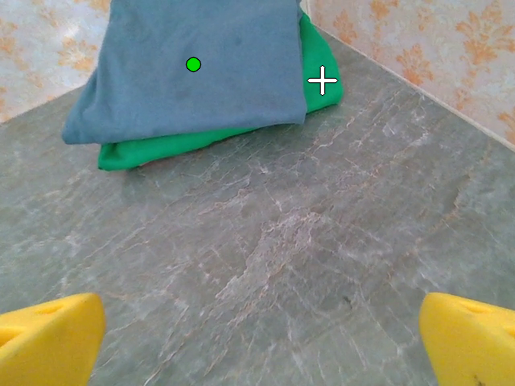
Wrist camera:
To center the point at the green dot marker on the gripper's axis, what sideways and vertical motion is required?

left: 0.063 m / up: 0.050 m

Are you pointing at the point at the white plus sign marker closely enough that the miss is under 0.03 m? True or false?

false

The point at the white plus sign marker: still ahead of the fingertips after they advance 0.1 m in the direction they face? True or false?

true

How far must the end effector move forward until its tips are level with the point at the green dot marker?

0.242 m

